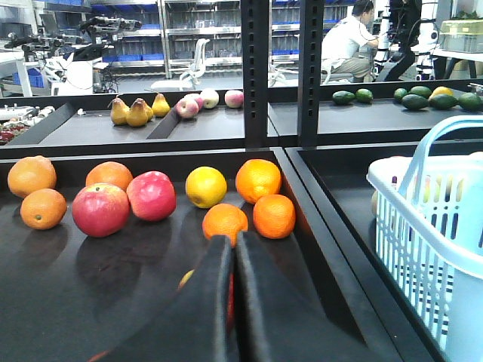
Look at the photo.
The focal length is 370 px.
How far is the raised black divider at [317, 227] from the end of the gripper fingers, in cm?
44.6 cm
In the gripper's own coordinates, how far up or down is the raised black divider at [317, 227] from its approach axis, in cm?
21.3 cm down
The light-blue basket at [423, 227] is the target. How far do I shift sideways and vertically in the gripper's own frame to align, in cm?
19.7 cm right / 12.7 cm down
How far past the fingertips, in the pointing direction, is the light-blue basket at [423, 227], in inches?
8.9 in
